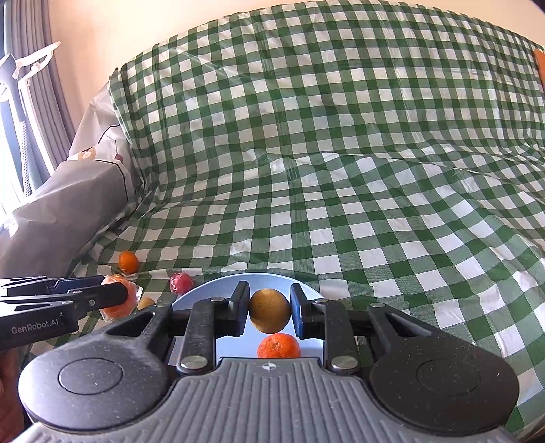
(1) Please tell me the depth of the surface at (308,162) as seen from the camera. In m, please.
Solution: 0.523
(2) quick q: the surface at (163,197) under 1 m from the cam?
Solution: yes
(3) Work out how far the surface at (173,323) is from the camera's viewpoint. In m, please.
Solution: 0.085
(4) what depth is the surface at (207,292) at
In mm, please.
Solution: 280
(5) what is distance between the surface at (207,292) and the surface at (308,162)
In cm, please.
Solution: 35.8
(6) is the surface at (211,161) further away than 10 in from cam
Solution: yes
